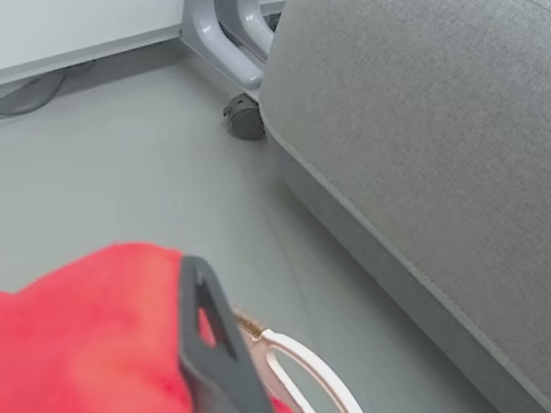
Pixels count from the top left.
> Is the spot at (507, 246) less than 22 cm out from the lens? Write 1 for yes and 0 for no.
0
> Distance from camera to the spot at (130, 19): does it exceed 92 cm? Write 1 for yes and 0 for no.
0
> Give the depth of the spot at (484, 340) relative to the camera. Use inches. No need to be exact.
~18 in
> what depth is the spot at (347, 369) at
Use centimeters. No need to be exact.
~55 cm
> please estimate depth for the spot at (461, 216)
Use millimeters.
~429 mm
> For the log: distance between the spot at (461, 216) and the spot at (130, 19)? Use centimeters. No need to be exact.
~50 cm
